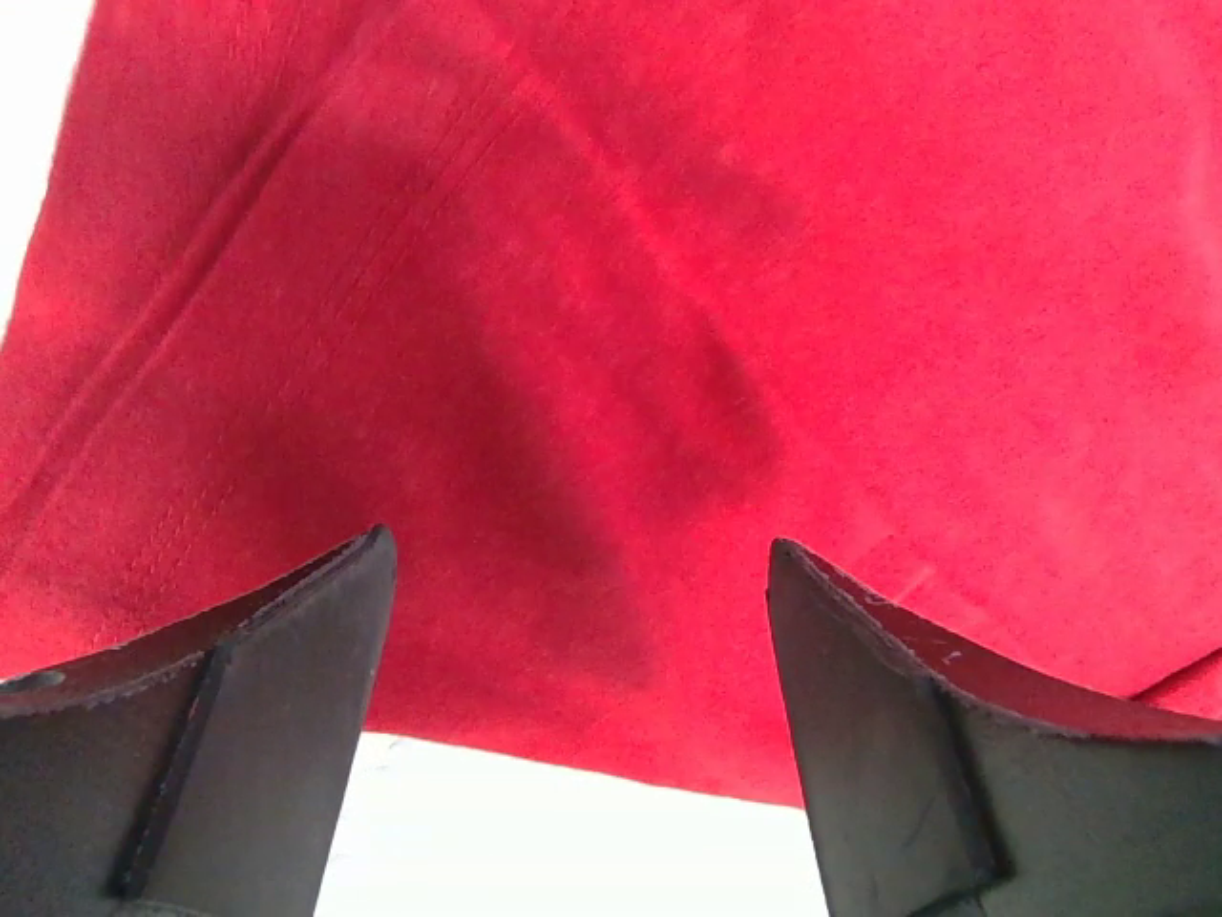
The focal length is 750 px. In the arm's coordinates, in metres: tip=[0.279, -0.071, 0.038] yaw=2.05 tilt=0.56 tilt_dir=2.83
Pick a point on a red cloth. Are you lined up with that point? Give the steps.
Red cloth: pixel (613, 295)
Where the gripper would land: (533, 486)
Offset right in the image ≈ 0.019 m
Offset up in the image ≈ 0.043 m
Image right, in the arm's axes = (cos(yaw), sin(yaw)) = (cos(2.05), sin(2.05)) = (-0.461, 0.887)
Image up, in the arm's axes = (-sin(yaw), cos(yaw)) = (-0.887, -0.461)
Move = offset right × image right + offset up × image up = 0.019 × (-0.461, 0.887) + 0.043 × (-0.887, -0.461) = (-0.047, -0.003) m
New position = tip + move = (0.279, -0.071) + (-0.047, -0.003) = (0.232, -0.074) m
Distance to move = √((-0.047)² + (-0.003)²) = 0.047 m
Lined up (within 0.02 m)? 0.047 ≥ 0.02, so no
